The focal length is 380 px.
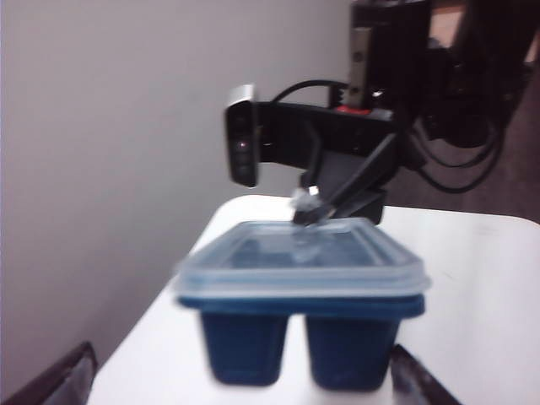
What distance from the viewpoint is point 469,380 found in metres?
0.326

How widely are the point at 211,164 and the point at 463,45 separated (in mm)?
848

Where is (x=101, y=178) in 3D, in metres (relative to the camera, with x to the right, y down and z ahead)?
(-0.342, -0.049, 0.749)

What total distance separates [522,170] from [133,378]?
181.1 cm

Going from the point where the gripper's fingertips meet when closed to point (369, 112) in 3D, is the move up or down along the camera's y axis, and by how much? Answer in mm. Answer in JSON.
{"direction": "up", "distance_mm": 96}

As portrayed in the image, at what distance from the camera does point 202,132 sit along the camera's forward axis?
1.009 m

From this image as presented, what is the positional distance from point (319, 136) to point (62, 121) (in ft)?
1.882

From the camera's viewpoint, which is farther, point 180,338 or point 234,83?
point 234,83

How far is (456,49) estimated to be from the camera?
278 millimetres

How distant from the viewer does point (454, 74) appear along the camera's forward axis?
0.286 metres

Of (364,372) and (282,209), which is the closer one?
(364,372)

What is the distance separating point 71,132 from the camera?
2.224 ft

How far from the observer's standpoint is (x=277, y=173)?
4.564ft

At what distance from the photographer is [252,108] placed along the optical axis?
0.272m

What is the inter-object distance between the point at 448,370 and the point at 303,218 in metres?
0.233

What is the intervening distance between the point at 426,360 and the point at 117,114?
2.257 feet

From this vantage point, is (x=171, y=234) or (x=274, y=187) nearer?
(x=171, y=234)

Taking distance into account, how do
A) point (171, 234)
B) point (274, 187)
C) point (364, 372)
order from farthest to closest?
point (274, 187), point (171, 234), point (364, 372)

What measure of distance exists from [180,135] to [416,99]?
28.71 inches

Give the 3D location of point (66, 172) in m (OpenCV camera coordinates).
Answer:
(-0.373, -0.055, 0.681)

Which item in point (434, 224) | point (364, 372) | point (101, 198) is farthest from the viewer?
point (101, 198)

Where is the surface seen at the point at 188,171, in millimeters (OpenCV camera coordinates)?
(-228, -82, 984)

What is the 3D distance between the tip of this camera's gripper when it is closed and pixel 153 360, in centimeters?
35.2

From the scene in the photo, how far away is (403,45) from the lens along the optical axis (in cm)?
27.1

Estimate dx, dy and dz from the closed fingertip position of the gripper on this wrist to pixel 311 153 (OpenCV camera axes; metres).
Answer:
(0.032, -0.071, 0.156)

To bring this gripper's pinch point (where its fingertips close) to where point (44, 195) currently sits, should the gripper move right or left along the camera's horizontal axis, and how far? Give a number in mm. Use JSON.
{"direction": "left", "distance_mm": 384}

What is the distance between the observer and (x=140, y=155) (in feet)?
2.723
